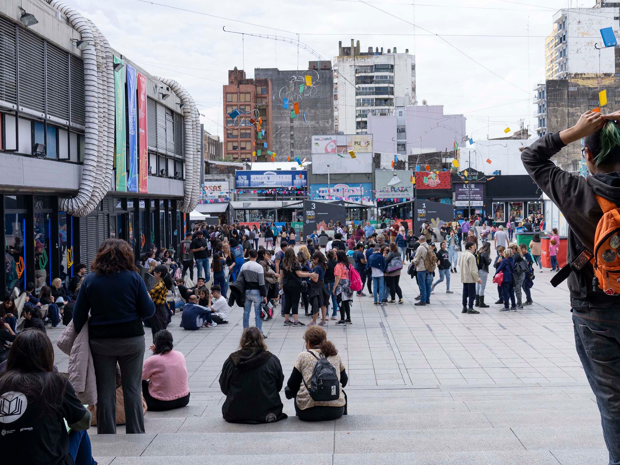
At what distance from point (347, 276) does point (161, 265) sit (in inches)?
165

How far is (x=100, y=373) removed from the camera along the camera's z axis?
5.25m

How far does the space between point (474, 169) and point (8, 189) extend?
4590 cm

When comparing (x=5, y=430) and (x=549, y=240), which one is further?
(x=549, y=240)

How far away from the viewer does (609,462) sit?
9.60 ft

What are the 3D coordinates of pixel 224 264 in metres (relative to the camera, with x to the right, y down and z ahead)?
(-2.36, 0.87, 18.33)

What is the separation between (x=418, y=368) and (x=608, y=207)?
7.38 metres

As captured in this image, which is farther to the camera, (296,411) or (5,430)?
(296,411)

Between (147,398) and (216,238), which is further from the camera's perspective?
(216,238)

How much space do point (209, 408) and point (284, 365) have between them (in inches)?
112

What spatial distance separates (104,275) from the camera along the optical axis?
5.09m

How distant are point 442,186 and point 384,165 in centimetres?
1024

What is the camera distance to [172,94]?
28.9 metres

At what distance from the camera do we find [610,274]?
263 cm

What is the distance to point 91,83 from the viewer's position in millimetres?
17804

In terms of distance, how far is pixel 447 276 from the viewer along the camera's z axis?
750 inches

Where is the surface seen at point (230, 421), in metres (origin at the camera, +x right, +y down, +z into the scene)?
(-0.74, 1.77, 6.23)

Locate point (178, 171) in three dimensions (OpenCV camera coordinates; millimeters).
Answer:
(-6029, -2790, 30551)

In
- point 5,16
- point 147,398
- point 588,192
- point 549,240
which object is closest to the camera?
point 588,192

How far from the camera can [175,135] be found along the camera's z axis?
97.1ft

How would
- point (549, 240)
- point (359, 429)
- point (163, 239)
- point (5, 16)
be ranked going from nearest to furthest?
point (359, 429), point (5, 16), point (549, 240), point (163, 239)

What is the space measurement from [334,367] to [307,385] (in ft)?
1.05

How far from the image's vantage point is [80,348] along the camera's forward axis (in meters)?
5.10
